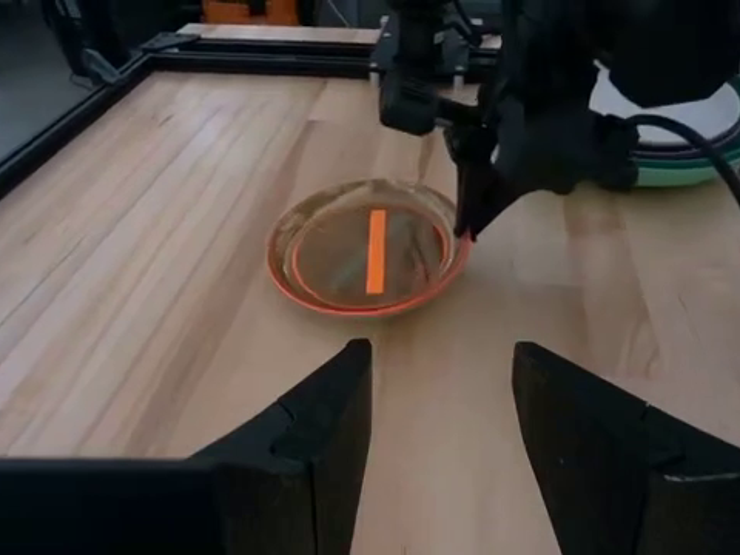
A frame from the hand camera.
Input: Locate the pink plate with one point.
Output: (412, 278)
